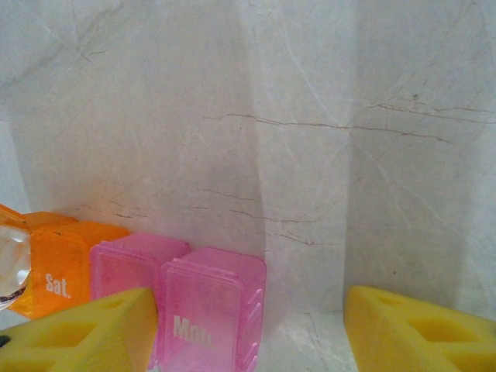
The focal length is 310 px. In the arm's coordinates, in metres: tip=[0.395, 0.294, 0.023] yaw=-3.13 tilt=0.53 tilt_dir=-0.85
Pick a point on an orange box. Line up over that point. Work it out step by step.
Orange box: at (60, 248)
Spot straight below the gripper: (249, 301)
Gap right in the picture ≈ -0.066 m
Gap up in the picture ≈ 0.014 m
Picture right, in the arm's axes = (cos(yaw), sin(yaw)) = (cos(-3.13), sin(-3.13)) = (-1.000, -0.012)
Picture up, in the arm's axes = (-sin(yaw), cos(yaw)) = (0.012, -1.000)
Move = gap right * picture right + gap up * picture up = -0.066 * (-1.000, -0.012) + 0.014 * (0.012, -1.000) = (0.066, -0.013) m
Goal = tip + move = (0.395, 0.294) + (0.066, -0.013) = (0.461, 0.281) m
Length of the move = sqrt(0.066^2 + (-0.013)^2) = 0.067 m
Lined up before moving (within 0.02 m)? 0.067 >= 0.02, so no
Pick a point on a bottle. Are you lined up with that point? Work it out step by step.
Bottle: at (14, 239)
Spot straight below the gripper: (249, 301)
Gap right in the picture ≈ -0.087 m
Gap up in the picture ≈ 0.015 m
Picture right, in the arm's axes = (cos(yaw), sin(yaw)) = (cos(-3.13), sin(-3.13)) = (-1.000, -0.012)
Picture up, in the arm's axes = (-sin(yaw), cos(yaw)) = (0.012, -1.000)
Move = gap right * picture right + gap up * picture up = -0.087 * (-1.000, -0.012) + 0.015 * (0.012, -1.000) = (0.087, -0.014) m
Goal = tip + move = (0.395, 0.294) + (0.087, -0.014) = (0.482, 0.280) m
Length of the move = sqrt(0.087^2 + (-0.014)^2) = 0.088 m
Lined up (within 0.02 m)? 0.088 >= 0.02, so no
